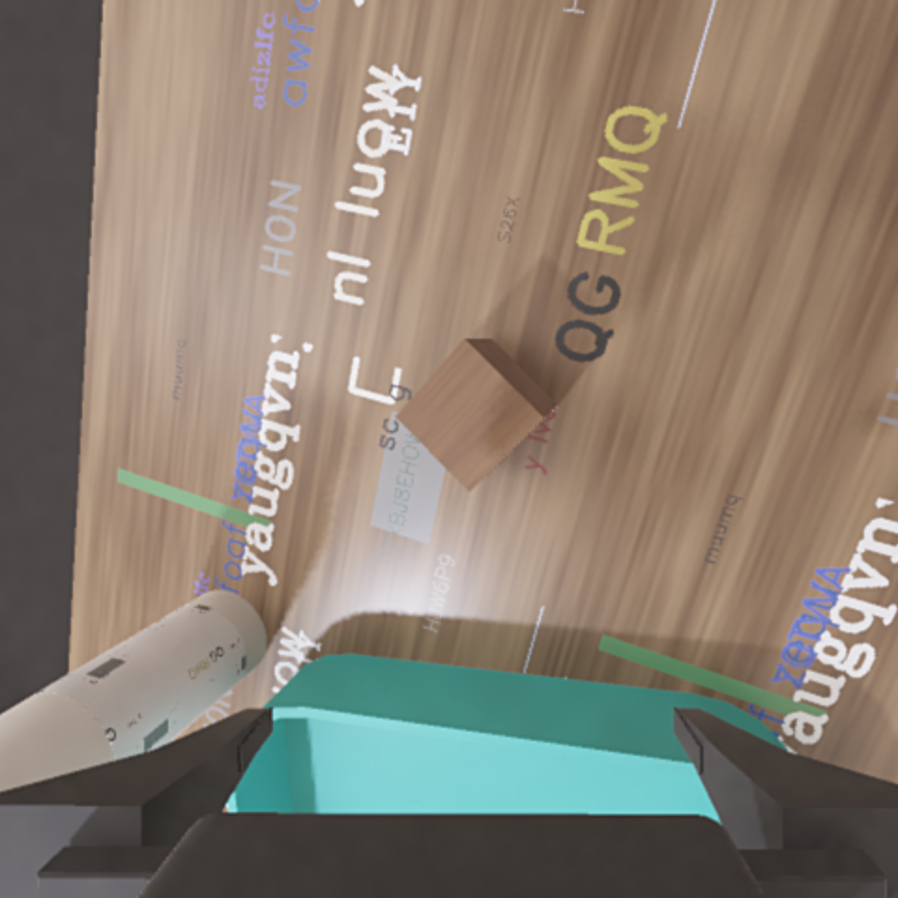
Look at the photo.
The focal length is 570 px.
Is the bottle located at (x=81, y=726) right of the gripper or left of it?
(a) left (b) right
(a) left
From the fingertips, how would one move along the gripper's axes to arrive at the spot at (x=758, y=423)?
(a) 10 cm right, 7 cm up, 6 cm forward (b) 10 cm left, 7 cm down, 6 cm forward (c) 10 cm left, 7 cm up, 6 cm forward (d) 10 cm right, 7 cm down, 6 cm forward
(a) 10 cm right, 7 cm up, 6 cm forward
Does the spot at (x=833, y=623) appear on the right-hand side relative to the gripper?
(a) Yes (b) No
(a) Yes
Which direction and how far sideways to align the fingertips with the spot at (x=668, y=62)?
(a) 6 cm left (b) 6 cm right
(b) 6 cm right
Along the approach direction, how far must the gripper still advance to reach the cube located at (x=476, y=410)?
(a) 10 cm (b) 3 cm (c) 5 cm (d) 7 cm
(c) 5 cm
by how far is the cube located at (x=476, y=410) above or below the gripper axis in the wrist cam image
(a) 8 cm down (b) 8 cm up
(b) 8 cm up
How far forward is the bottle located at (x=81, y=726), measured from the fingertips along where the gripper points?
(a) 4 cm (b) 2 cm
(a) 4 cm
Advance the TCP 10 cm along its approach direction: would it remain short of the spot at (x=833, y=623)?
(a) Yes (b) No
(b) No
